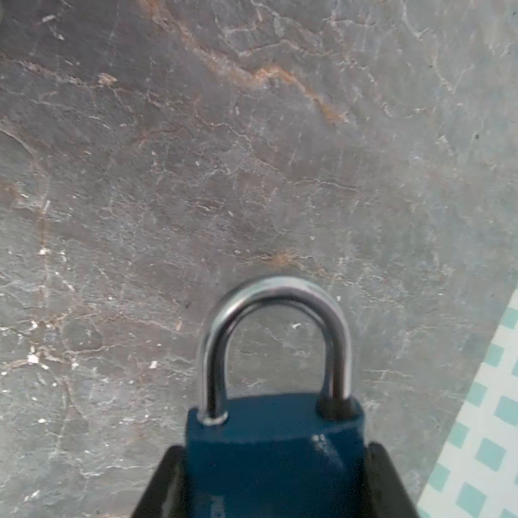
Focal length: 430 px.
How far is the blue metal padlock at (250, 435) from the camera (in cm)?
8.6
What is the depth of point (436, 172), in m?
0.407
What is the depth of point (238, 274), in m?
0.272
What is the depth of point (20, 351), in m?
0.197
